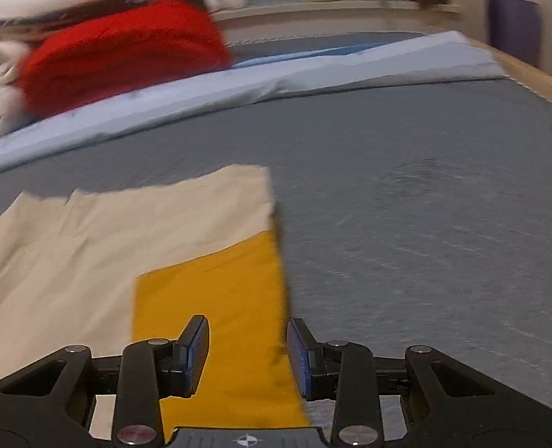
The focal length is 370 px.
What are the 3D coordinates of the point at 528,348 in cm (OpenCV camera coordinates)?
(22.5, 10.6, 26.4)

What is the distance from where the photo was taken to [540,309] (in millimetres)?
293

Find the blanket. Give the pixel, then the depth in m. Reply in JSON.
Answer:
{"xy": [120, 51], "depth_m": 0.802}

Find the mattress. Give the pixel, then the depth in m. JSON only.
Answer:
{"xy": [453, 227], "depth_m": 0.399}

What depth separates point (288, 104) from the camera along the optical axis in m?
0.753

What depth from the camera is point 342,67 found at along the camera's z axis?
84.7cm

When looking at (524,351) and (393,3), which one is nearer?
(524,351)

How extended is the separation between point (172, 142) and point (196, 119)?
4.41 inches

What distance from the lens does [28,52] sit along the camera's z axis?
836mm

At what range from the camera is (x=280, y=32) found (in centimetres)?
127.1

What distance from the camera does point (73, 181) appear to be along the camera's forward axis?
1.970ft

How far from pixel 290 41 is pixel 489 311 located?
1.151 m

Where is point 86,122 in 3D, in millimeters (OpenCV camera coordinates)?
(-435, -240, 775)

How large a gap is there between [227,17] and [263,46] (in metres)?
0.222

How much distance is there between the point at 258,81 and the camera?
2.621ft

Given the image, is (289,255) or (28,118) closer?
(289,255)

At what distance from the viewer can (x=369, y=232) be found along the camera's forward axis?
16.12 inches

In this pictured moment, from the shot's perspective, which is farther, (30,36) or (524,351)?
(30,36)

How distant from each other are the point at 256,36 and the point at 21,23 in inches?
32.21
